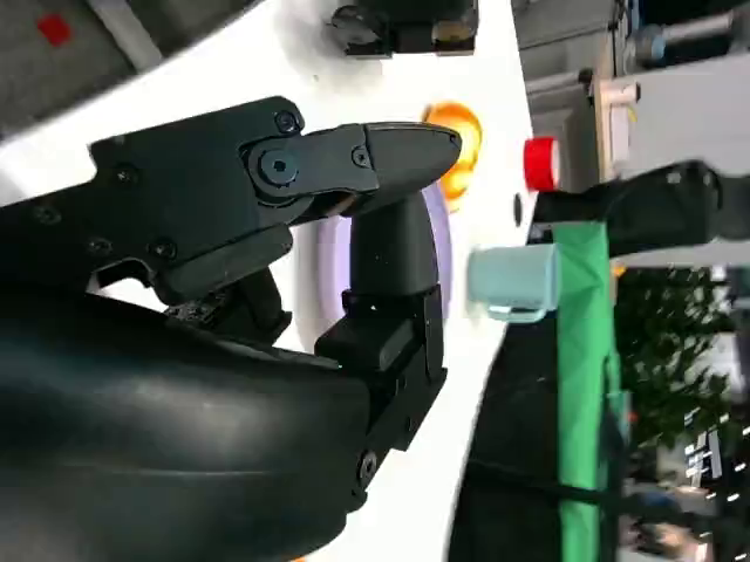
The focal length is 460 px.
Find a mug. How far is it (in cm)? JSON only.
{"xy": [516, 281], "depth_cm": 52.4}
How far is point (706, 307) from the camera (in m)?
3.684
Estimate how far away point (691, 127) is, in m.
1.840
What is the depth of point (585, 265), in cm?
111.0
